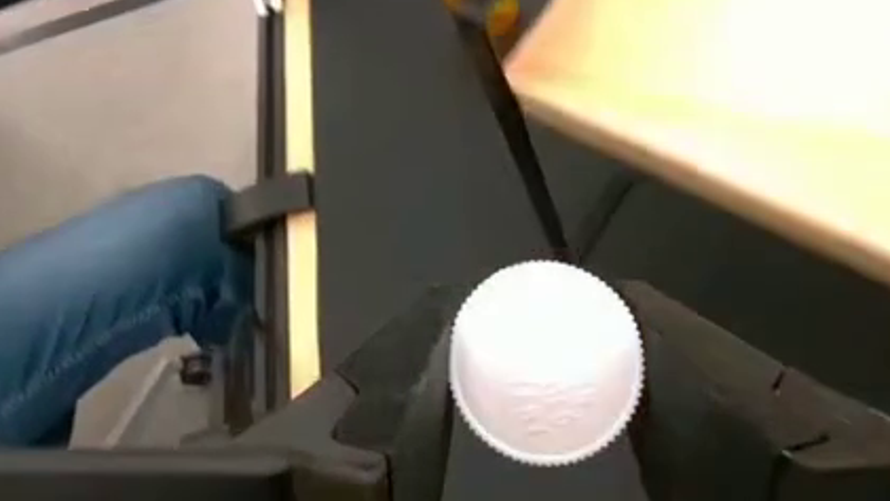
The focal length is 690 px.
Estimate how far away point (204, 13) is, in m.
1.830
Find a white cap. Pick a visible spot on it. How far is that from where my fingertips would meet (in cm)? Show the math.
Where the fingertips would meet: pixel (530, 309), depth ≈ 10.9 cm
White cap: pixel (548, 354), depth ≈ 9.0 cm
Ahead = object depth - fingertip depth = 9.0 - 10.9 = -1.9 cm
Right of the fingertips ≈ 0.1 cm
Down from the fingertips ≈ 0.3 cm
Straight-line distance = √(ahead² + right² + down²) = √((-1.9)² + 0.1² + 0.3²) = 1.9 cm
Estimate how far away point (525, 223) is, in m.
0.344
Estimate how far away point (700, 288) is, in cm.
30.6
